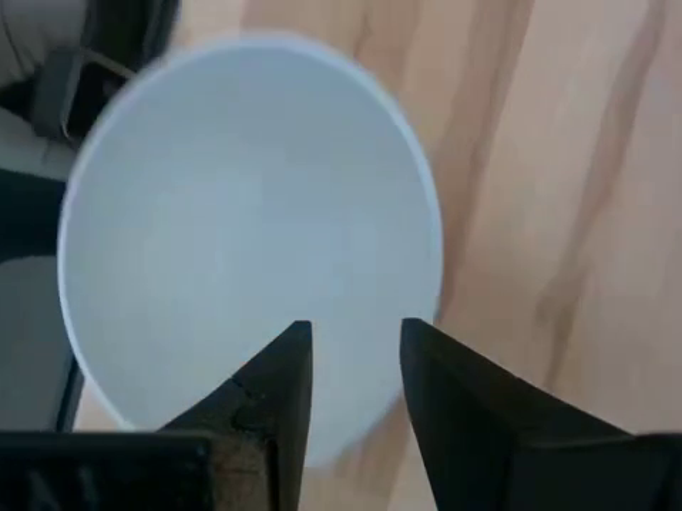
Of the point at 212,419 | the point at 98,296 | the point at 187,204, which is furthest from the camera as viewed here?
the point at 187,204

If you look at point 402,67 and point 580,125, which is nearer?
point 580,125

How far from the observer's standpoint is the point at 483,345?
0.639 feet

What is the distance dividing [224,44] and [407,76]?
90 millimetres

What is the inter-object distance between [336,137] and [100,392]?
132mm

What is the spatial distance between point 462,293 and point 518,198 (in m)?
0.046

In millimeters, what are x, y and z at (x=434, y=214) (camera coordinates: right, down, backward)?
(26, -12, -133)

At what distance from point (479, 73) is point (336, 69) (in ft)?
0.287

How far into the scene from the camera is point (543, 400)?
0.068 m

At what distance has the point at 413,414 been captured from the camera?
0.313ft

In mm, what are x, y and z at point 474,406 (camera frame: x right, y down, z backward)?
(19, 22, -68)

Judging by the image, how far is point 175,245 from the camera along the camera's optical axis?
209 millimetres

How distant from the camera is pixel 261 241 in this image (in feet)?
0.713

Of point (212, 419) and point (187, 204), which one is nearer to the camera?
point (212, 419)

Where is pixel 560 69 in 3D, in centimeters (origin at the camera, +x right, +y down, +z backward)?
(8.9, -7.6, -19.3)

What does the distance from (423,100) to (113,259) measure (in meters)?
0.154

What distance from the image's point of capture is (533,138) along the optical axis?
0.638 ft

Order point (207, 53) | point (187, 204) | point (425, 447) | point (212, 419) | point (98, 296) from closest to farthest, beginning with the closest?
point (212, 419) → point (425, 447) → point (207, 53) → point (98, 296) → point (187, 204)

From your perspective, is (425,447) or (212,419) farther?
(425,447)

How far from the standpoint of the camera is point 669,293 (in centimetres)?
17.6

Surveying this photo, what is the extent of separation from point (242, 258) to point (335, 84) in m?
0.100

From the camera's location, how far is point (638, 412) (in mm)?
176

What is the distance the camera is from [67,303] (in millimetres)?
174
